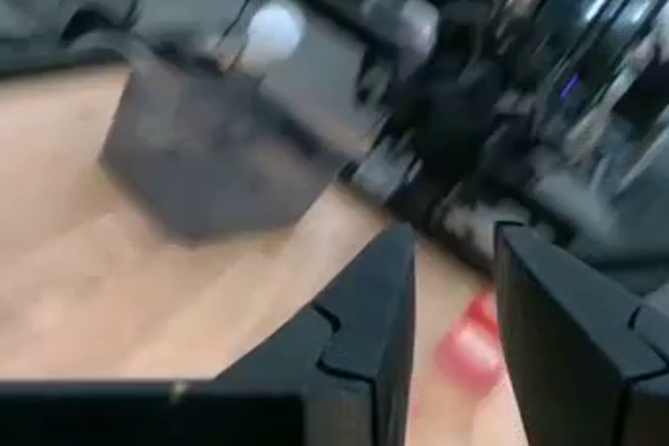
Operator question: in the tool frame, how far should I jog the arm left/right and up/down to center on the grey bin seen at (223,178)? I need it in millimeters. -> Left: 135 mm, then down: 134 mm.
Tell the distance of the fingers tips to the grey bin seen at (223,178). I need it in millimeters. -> 380 mm.
